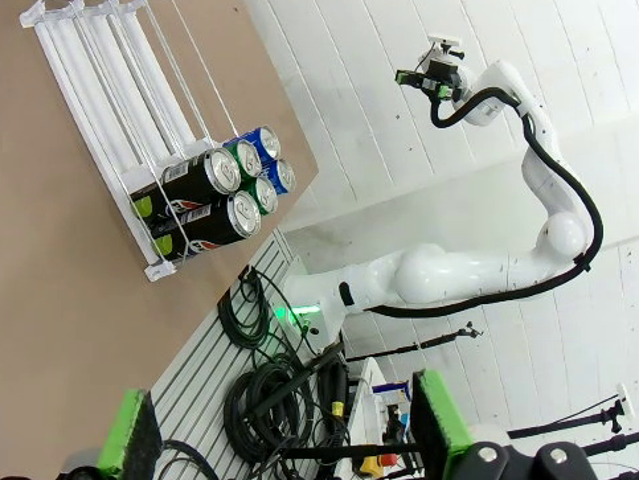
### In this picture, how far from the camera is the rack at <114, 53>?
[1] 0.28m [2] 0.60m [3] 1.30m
[2] 0.60m

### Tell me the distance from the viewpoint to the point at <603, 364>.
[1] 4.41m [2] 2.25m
[2] 2.25m

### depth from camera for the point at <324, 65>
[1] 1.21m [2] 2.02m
[2] 2.02m

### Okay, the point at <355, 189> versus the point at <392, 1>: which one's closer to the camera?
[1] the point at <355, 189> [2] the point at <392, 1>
[2] the point at <392, 1>

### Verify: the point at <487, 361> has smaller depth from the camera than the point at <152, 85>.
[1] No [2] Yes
[1] No

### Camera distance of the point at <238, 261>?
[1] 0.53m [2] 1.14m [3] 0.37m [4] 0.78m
[4] 0.78m

